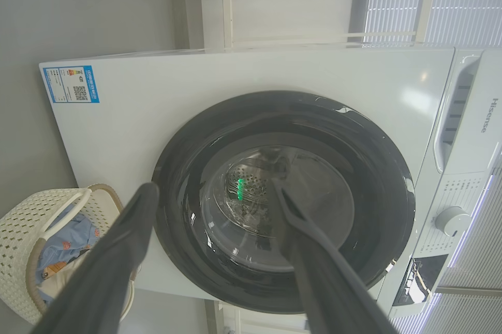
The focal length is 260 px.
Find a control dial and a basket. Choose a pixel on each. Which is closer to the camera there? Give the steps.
Control dial: pixel (453, 221), depth ≈ 44.3 cm
Basket: pixel (11, 245), depth ≈ 36.4 cm
Depths: 36.4 < 44.3
Answer: basket
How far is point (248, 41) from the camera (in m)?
1.191
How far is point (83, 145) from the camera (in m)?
0.520
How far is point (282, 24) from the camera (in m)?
1.137
